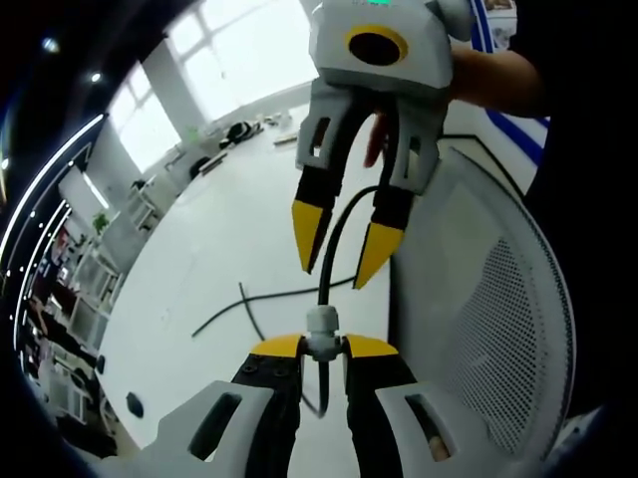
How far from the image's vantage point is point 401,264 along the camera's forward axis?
0.361 metres

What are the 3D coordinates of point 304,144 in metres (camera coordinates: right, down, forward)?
(-0.011, -0.059, 0.121)

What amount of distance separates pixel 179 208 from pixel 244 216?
1.956 feet

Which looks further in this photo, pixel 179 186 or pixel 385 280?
pixel 179 186

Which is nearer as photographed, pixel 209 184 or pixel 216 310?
pixel 216 310

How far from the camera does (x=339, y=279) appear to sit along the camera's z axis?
398 millimetres

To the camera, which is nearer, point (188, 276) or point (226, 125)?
point (188, 276)

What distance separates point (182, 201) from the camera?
98.7 centimetres

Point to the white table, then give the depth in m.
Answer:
(220, 228), 0.651 m

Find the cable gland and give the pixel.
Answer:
(321, 329)

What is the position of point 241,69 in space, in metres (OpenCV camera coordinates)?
(-0.871, -1.839, 1.585)

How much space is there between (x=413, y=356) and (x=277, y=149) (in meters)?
1.003

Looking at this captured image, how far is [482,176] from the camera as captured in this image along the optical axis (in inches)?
6.45

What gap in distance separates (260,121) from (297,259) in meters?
1.355

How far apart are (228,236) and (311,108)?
56.9cm

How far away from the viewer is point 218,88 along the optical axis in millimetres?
1734

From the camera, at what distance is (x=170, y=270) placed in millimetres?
600

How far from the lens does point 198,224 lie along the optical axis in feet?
2.401

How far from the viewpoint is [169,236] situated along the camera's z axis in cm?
77.1
